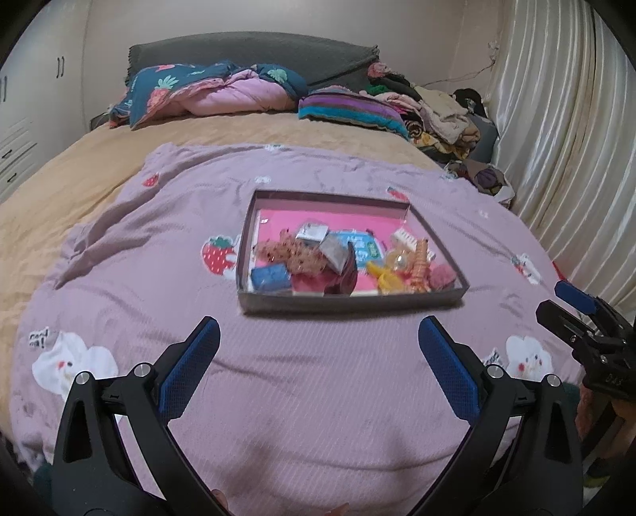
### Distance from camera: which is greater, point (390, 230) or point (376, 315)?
Point (390, 230).

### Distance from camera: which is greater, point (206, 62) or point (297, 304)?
Point (206, 62).

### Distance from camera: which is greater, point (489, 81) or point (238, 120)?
Point (489, 81).

